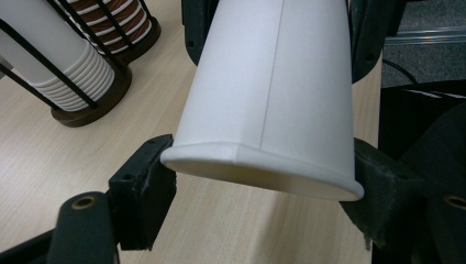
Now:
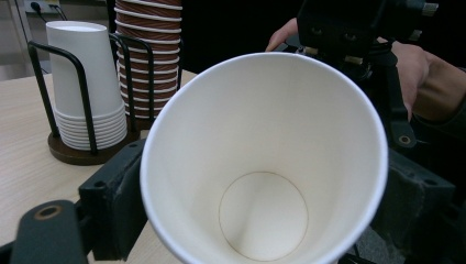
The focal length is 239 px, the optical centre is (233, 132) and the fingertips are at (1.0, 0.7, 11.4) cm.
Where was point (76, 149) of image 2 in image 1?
[77, 110]
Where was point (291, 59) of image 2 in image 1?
out of view
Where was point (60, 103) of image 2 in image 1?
[29, 75]
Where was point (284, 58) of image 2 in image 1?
out of view
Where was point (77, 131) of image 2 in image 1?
[63, 93]
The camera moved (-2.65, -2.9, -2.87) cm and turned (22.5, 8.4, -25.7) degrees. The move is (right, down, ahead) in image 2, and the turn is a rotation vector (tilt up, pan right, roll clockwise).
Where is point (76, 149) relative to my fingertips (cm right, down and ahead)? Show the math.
In image 1: (77, 110)
Lens distortion: small
Without the rotation = (77, 110) rotated by (-22.5, -8.4, 25.7) degrees = (33, 124)
Shift in x = 33 - 76 = -43 px
Pixels from centre = 33 - 233 = -200 px
Depth = (focal length * move right - pixels from centre * move ahead) / shift = (239 * (-2.65) - (-200) * (-2.87)) / (-43) = (-633.35 - 574) / (-43) = -1207.35 / (-43) = 28.1 cm
Right of the camera = (x - centre x) * depth / focal length = (76 - 233) * 28.1 / 239 = -18.5 cm
Down from the camera = (y - centre y) * depth / focal length = (149 - 132) * 28.1 / 239 = 2.0 cm
Offset = (right, down, depth) - fingertips = (-18.5, 2.0, 28.1) - (1.0, 0.7, 11.4) = (-19.5, 1.3, 16.7) cm
Between the fingers? no
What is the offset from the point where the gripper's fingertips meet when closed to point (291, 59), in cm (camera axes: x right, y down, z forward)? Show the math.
In image 1: out of view, so can't triangulate
Estimated depth: about 8.4 cm
Right of the camera = (x - centre x) * depth / focal length = (291 - 233) * 8.4 / 239 = 2.0 cm
Down from the camera = (y - centre y) * depth / focal length = (59 - 132) * 8.4 / 239 = -2.6 cm
Offset = (right, down, depth) - fingertips = (2.0, -2.6, 8.4) - (1.0, 0.7, 11.4) = (1.0, -3.3, -3.0) cm
Between the fingers? no
